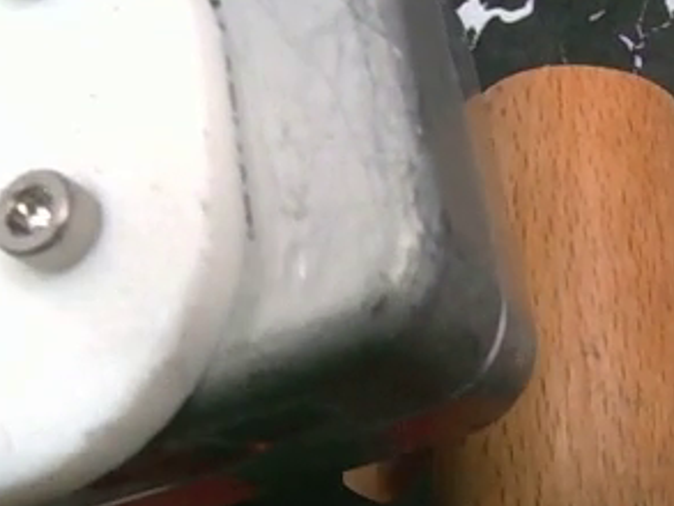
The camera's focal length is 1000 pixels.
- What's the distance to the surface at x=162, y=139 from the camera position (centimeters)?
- around 6.5 centimeters
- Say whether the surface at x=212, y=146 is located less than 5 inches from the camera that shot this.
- yep
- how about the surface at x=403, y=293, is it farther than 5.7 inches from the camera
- nope
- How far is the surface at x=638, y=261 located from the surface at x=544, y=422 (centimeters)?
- around 2.2 centimeters
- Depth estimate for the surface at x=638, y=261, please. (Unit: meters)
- around 0.111 meters
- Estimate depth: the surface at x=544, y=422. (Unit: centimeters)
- around 10.7 centimeters
